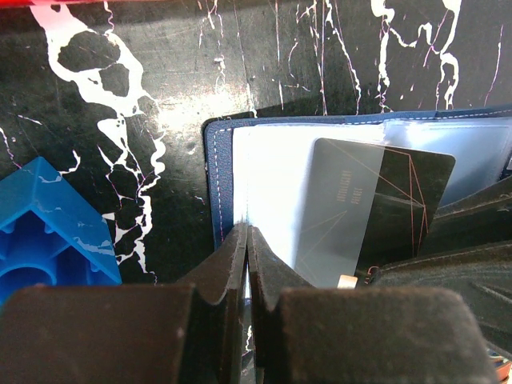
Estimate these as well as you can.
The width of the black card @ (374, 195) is 2.1 in.
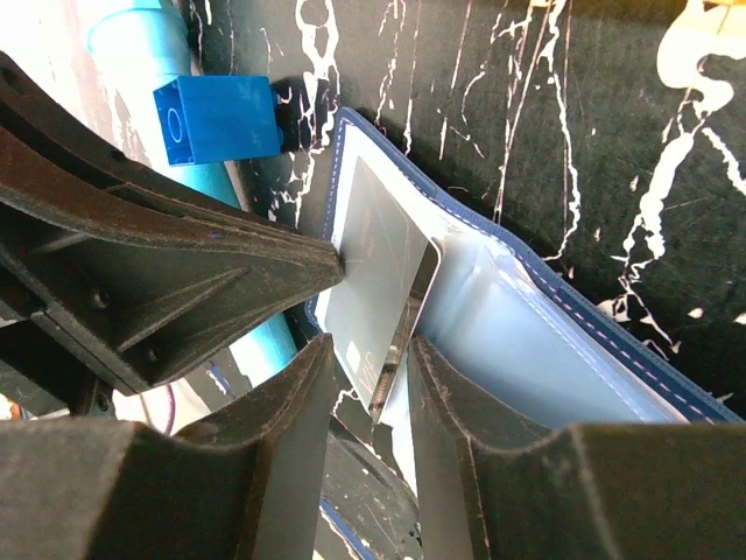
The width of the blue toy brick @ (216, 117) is 1.2 in.
